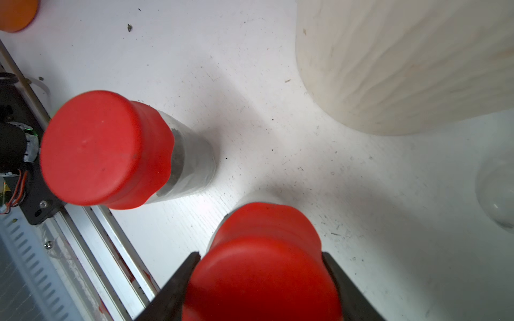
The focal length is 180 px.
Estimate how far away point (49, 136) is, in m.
0.105
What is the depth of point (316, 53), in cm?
16.1
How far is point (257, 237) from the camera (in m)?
0.071
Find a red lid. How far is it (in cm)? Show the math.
Position in the image: (108, 144)
Opposite edges: (100, 203), (113, 92)
Apparent span = √((113 - 100)² + (203 - 92)²) = 112 px
Physical span ≈ 6.0 cm
Depth = focal length · physical span / apparent span = 180 · 6.0 / 112 = 9.6 cm
